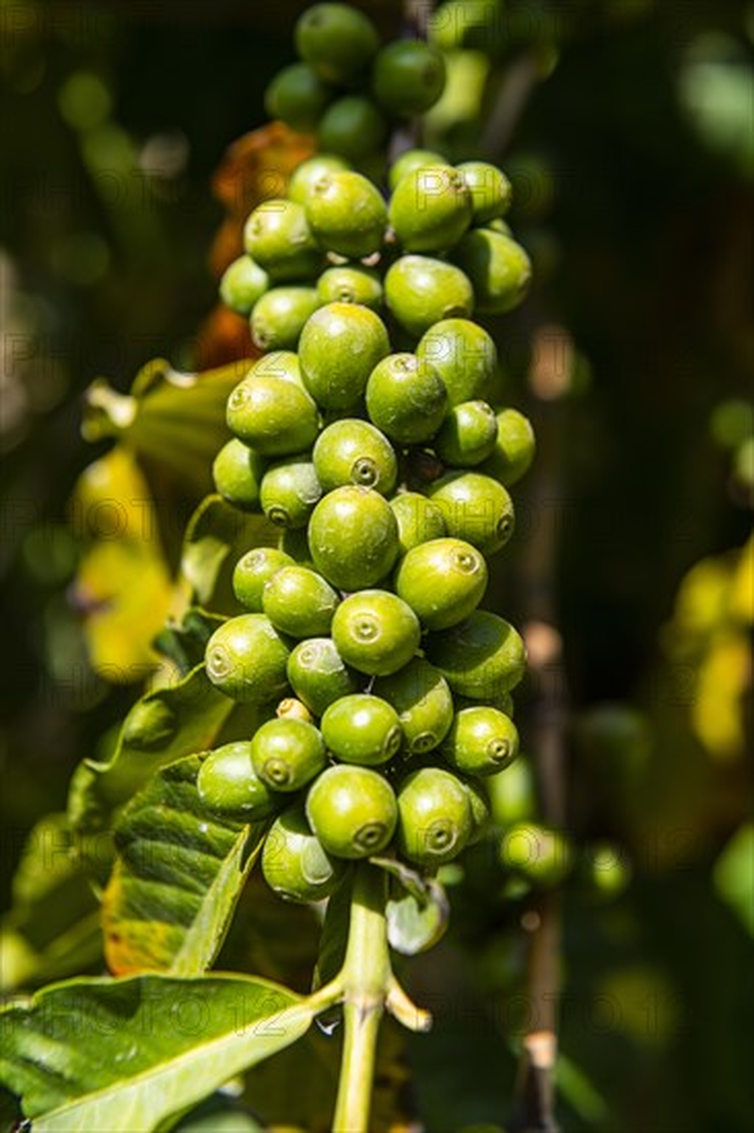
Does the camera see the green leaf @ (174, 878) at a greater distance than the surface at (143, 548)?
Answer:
no
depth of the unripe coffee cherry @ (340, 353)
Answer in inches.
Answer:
around 11 inches
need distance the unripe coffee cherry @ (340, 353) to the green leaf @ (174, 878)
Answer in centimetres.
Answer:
around 8 centimetres
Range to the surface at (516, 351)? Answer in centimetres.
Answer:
around 41 centimetres
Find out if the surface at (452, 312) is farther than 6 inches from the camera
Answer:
yes
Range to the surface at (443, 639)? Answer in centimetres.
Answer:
around 28 centimetres
